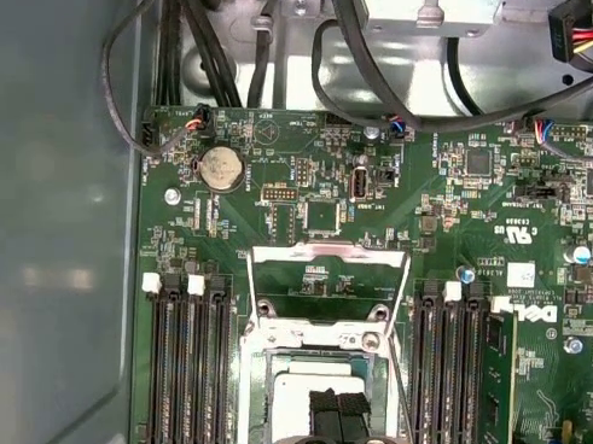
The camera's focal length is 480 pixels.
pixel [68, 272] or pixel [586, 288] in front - pixel [68, 272]
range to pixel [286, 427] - 22.0cm
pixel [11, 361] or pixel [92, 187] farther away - pixel [92, 187]
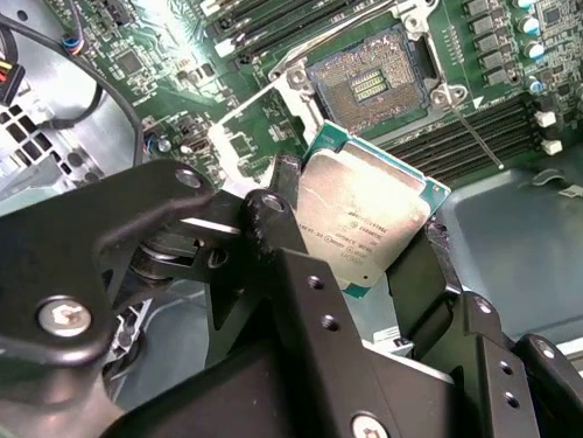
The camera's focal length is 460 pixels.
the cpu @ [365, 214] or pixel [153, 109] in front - the cpu @ [365, 214]
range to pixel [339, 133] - 13.4cm
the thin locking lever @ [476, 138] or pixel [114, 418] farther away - the thin locking lever @ [476, 138]
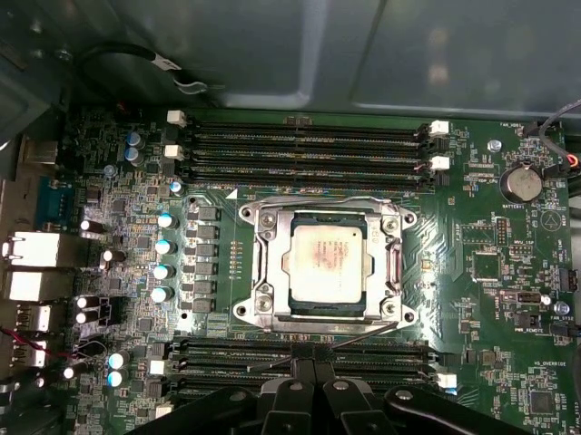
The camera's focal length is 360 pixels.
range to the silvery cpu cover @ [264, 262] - 20.0cm
